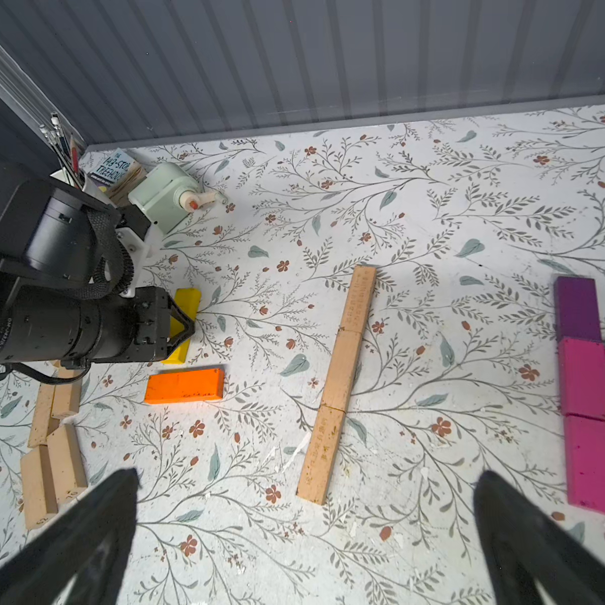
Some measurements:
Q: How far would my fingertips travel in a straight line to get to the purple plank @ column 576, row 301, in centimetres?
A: 33.0
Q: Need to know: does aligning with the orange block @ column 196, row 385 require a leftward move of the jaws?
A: Yes
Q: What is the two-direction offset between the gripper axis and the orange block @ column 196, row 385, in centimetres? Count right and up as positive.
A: (-12.4, -15.9)
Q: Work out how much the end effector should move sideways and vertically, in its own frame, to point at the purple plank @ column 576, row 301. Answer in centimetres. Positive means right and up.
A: (24.4, -5.4)
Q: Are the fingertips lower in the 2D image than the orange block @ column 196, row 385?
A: Yes
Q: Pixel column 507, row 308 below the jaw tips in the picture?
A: No
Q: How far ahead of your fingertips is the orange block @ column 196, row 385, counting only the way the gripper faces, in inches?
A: 9.0
